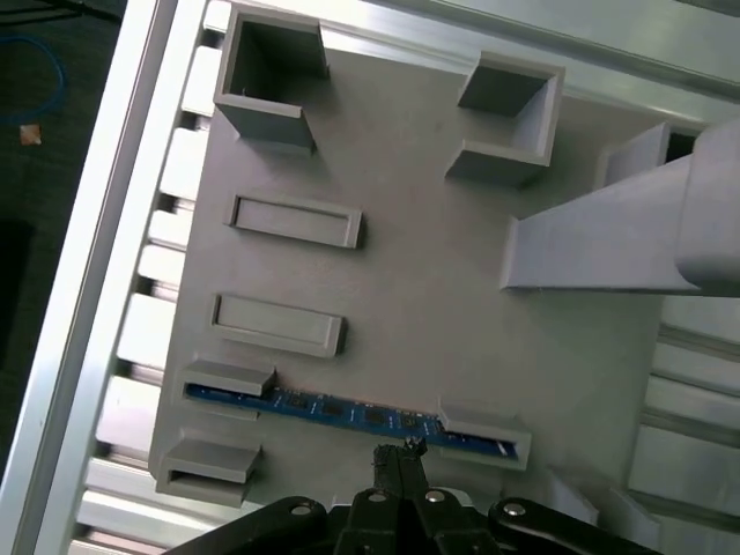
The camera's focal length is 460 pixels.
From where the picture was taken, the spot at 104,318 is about 212 millimetres away.
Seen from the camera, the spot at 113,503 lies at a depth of 213 millimetres.
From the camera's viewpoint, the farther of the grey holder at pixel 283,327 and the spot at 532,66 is the grey holder at pixel 283,327.
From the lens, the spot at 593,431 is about 208 millimetres away.
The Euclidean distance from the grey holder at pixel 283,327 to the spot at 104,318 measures 88 millimetres.
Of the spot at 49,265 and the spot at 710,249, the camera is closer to the spot at 710,249.
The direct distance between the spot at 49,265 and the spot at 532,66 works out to 1181 millimetres.
